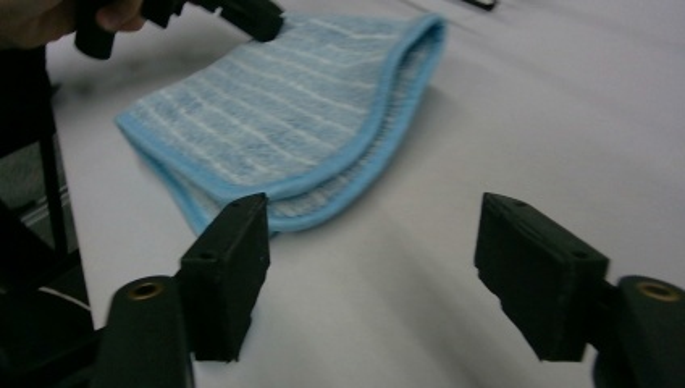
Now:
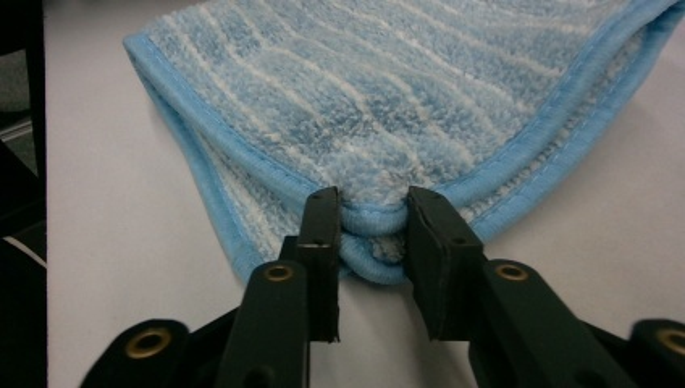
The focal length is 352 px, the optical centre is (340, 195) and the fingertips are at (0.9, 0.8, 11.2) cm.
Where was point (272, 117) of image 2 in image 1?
[209, 149]
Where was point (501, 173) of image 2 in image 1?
[355, 152]
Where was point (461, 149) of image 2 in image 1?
[329, 147]
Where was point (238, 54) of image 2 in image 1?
[187, 113]
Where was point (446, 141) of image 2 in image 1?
[320, 144]
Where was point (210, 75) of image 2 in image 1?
[169, 128]
